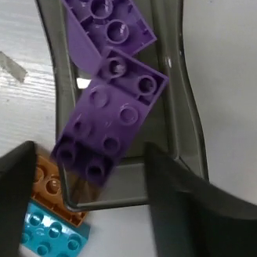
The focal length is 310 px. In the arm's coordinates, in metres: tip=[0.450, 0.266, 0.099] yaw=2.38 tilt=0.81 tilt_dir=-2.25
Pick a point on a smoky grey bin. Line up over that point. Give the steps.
Smoky grey bin: at (189, 120)
Spot straight below the gripper: (89, 148)
Offset right in the image: about 0.063 m
Offset up in the image: about 0.008 m
Image right, in the arm's axes = (cos(yaw), sin(yaw)) = (cos(2.38), sin(2.38)) = (-0.724, 0.690)
Image up, in the arm's axes = (-sin(yaw), cos(yaw)) = (-0.690, -0.724)
Move = offset right * image right + offset up * image up = 0.063 * (-0.724, 0.690) + 0.008 * (-0.690, -0.724) = (-0.051, 0.038) m
Goal = tip + move = (0.450, 0.266) + (-0.051, 0.038) = (0.399, 0.304) m
Length of the move = sqrt((-0.051)^2 + 0.038^2) = 0.064 m
Lined up already (within 0.02 m)? 0.064 >= 0.02, so no
